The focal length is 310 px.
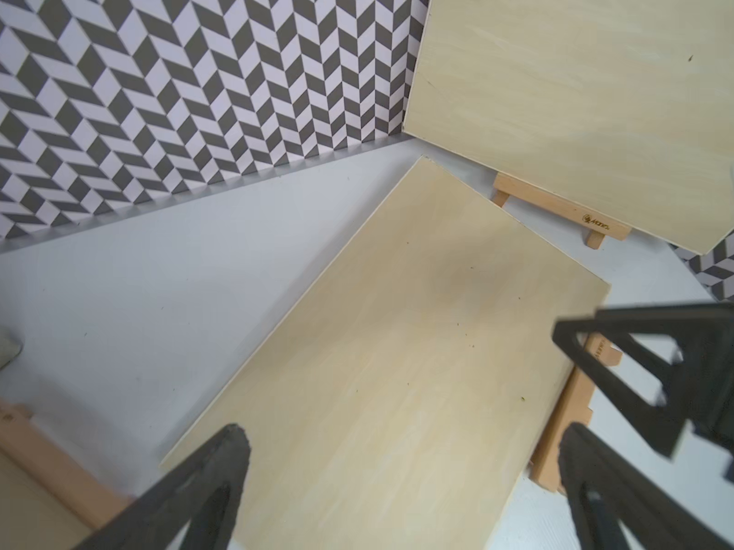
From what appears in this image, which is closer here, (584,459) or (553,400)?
(584,459)

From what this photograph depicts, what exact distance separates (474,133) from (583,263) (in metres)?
0.255

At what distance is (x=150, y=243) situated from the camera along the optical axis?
44.6 centimetres

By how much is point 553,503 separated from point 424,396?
16.6 cm

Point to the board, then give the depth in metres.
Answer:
(398, 357), 0.376 metres

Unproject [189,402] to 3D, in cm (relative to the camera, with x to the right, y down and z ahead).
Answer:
(-19.6, 13.3, 34.4)

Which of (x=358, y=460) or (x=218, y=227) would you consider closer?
(x=358, y=460)

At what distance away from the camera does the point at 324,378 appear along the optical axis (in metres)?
0.361

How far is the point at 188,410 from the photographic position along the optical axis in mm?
339

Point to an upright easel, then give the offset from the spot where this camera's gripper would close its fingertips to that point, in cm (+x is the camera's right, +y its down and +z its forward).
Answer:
(560, 205), offset (28.1, -14.9, 35.2)

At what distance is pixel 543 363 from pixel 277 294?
349 mm

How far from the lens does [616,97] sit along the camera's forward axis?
36.0cm

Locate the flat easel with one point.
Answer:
(560,429)

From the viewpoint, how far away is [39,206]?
430mm

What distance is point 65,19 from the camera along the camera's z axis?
309 millimetres

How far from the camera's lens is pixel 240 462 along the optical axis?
3.55 inches

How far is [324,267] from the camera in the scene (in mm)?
441

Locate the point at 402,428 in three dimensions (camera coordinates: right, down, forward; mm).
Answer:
(40, 162, 340)

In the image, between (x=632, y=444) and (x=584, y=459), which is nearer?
(x=584, y=459)

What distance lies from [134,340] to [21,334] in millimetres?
128
